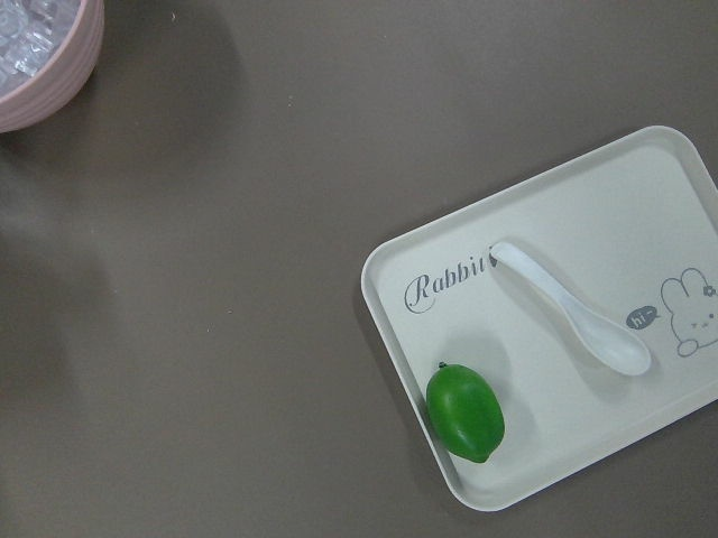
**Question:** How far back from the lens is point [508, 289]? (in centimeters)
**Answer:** 42.2 centimeters

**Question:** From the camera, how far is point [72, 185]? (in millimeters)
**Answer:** 419 millimeters

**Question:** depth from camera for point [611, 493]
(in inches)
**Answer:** 16.0 inches

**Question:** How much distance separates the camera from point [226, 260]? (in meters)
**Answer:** 0.416 meters

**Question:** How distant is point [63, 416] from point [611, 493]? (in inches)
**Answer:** 16.8 inches

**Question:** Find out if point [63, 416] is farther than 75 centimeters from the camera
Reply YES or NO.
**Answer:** NO

